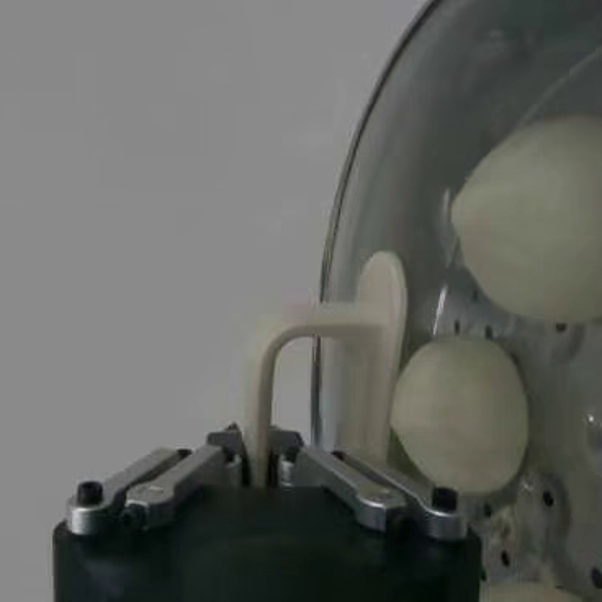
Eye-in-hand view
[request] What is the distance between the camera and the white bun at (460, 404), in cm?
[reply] About 23.5 centimetres
